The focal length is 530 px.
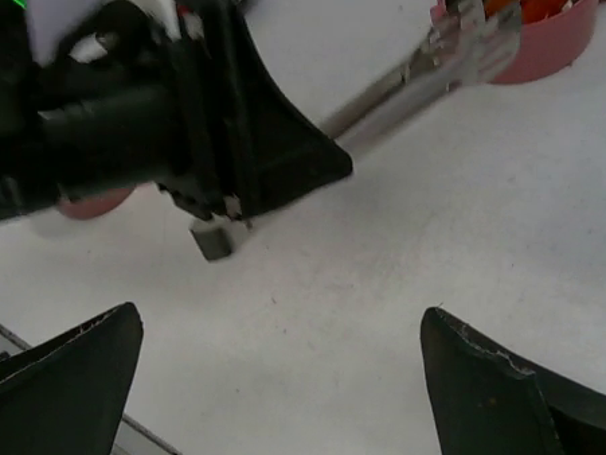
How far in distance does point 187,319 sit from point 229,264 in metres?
0.067

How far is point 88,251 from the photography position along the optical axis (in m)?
0.599

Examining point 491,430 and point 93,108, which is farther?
point 93,108

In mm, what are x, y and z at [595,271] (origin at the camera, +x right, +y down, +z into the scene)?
(227, 34, 404)

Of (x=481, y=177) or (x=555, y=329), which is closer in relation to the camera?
(x=555, y=329)

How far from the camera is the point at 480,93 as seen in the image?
525 millimetres

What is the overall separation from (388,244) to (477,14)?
0.675 ft

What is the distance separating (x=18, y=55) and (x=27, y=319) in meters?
0.479

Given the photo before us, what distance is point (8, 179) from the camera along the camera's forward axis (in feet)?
0.679

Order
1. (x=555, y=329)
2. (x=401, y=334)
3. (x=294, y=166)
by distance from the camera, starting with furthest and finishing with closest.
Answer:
(x=401, y=334), (x=555, y=329), (x=294, y=166)

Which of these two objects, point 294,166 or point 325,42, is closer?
point 294,166

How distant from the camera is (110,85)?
22.6 cm

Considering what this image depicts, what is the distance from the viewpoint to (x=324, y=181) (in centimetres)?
29.6

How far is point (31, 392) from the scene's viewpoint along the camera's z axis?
0.088 meters

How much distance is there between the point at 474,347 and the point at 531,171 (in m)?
0.398

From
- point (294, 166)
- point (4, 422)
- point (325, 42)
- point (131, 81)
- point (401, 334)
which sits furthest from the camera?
point (325, 42)

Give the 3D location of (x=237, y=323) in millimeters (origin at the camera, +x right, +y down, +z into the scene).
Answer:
(-61, 90, 486)

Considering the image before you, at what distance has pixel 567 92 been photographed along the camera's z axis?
49.3 centimetres

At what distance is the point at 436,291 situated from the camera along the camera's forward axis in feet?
1.439

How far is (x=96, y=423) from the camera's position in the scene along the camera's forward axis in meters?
0.116

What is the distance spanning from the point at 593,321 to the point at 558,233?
77mm

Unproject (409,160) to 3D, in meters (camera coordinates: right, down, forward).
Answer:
(0.102, -0.064, 0.513)

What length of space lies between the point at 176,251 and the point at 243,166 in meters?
0.324
